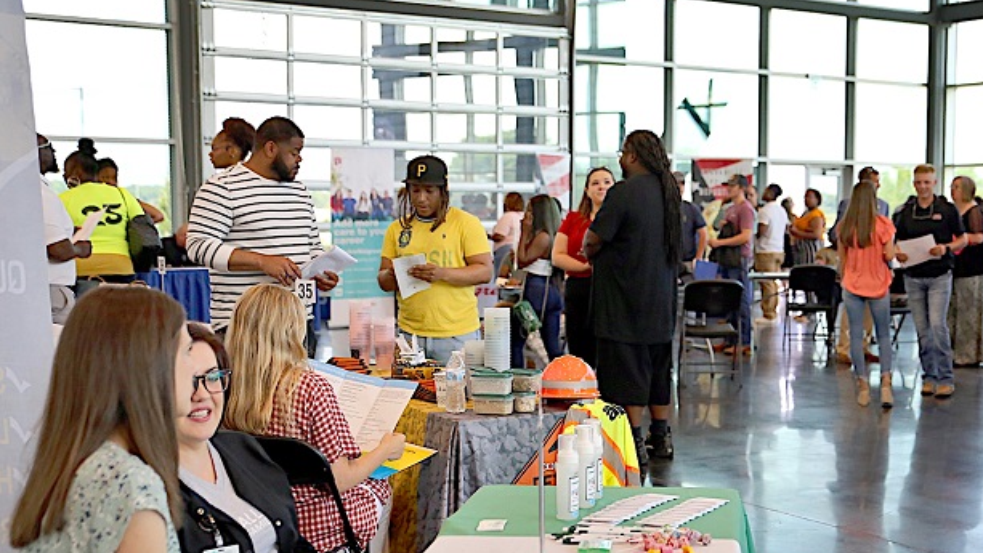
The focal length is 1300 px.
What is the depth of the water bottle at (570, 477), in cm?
251.4
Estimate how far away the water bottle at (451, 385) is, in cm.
398.0
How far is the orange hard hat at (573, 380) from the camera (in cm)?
381.6
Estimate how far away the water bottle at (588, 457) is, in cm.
262.9
